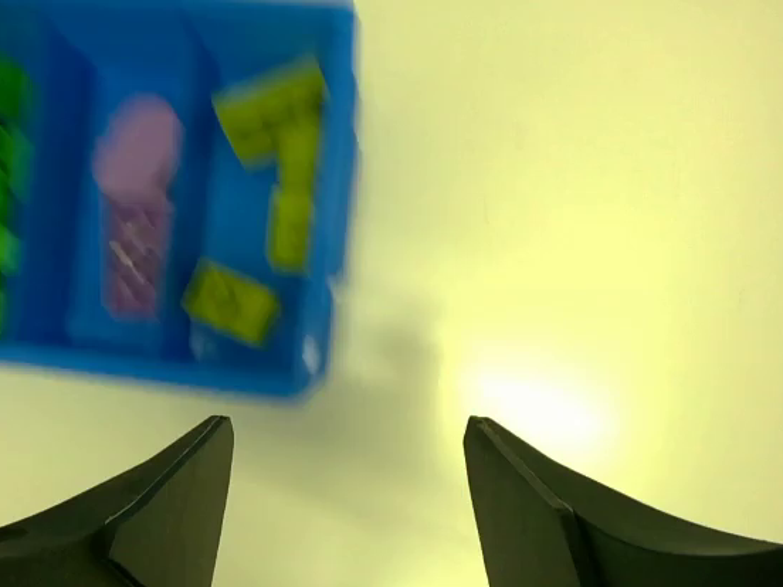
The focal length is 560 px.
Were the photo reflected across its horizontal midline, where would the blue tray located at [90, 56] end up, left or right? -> left
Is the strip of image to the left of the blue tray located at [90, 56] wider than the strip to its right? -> no
